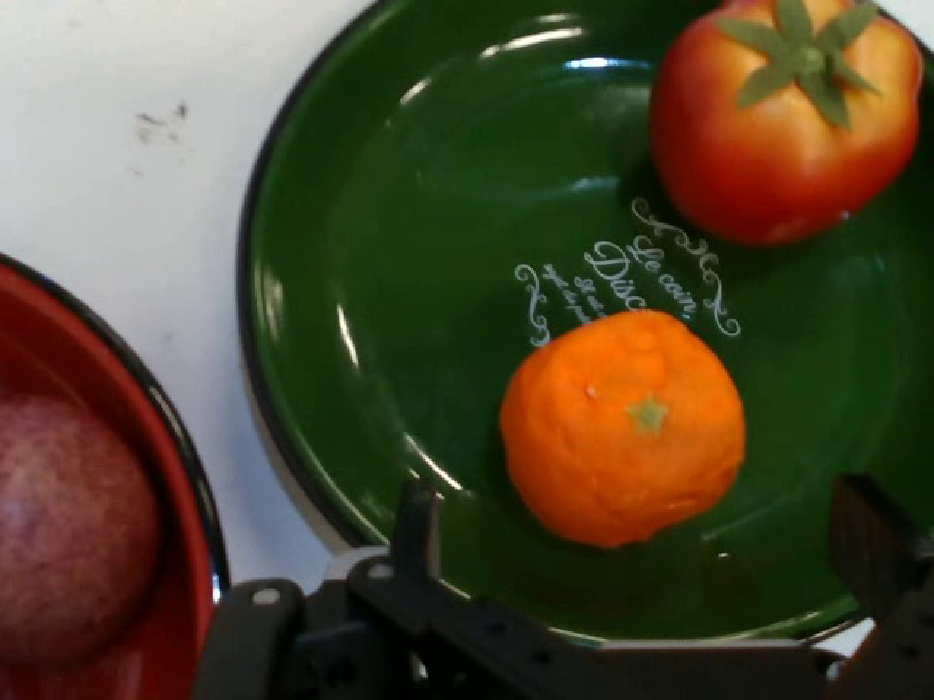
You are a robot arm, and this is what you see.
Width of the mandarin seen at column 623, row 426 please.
About 6.2 cm across.
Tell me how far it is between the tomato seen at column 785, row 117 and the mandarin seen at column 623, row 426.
Close to 9.2 cm.
